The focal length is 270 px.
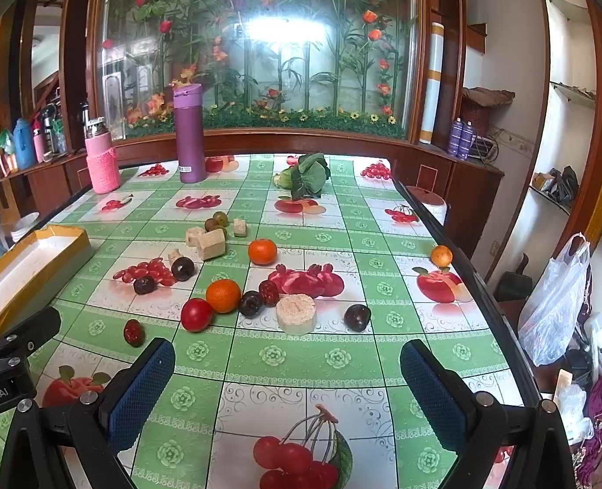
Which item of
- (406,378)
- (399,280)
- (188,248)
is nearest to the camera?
(406,378)

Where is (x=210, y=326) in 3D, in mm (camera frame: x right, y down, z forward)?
(-87, 79, 241)

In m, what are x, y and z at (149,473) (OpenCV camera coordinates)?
(-0.104, 0.158, 0.112)

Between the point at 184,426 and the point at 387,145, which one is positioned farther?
the point at 387,145

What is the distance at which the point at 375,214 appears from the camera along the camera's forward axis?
0.473m

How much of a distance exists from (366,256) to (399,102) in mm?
1296

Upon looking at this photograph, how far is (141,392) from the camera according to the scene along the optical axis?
69 millimetres

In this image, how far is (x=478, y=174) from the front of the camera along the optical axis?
122.5 centimetres

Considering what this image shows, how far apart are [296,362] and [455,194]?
1434 mm

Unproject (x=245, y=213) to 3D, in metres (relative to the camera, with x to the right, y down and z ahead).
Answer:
(-0.092, -0.052, 0.438)

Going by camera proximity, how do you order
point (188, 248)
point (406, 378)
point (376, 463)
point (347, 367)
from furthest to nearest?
point (188, 248) → point (347, 367) → point (376, 463) → point (406, 378)

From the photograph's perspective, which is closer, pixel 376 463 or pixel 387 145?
pixel 376 463

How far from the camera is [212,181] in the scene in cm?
56.2

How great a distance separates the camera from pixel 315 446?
151mm

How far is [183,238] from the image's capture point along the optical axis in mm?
364

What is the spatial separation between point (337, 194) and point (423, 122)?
1.229 metres

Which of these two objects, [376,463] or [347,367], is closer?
[376,463]

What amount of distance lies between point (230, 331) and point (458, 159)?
1448 mm

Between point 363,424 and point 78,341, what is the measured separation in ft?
0.926

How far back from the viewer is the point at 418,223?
457 mm

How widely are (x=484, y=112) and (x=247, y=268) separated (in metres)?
1.648

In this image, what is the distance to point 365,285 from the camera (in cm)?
30.8

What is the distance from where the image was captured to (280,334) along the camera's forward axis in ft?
0.793
